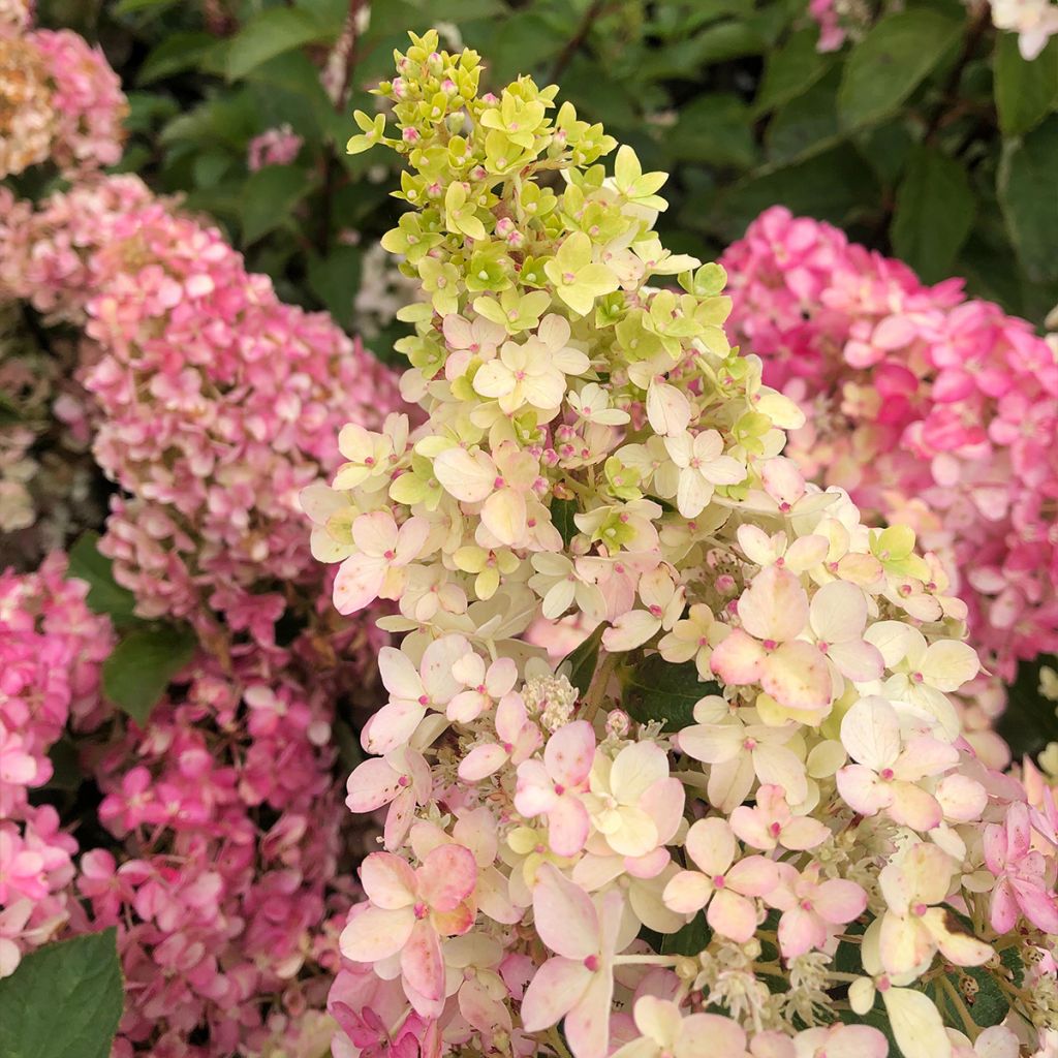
Q: Kindly provide the distance between the spot at column 511, row 442 and the pale pink floret seen at column 412, row 916.
[A] 9.6 centimetres
[B] 5.1 centimetres
A: [A]
Q: Estimate how far the spot at column 539, row 840 lies from the pink petal seen at column 564, row 915 in the physical scene. Measure in cm.
A: 1.7 centimetres
Q: what is distance of the pink petal seen at column 564, row 915 to the camera
[A] 15.9 centimetres
[B] 25.7 centimetres
A: [B]
Q: What's the depth of the pale pink floret seen at column 412, row 916 in this frame?
[A] 13.9 centimetres
[B] 27.5 centimetres
[C] 7.0 centimetres
A: [B]
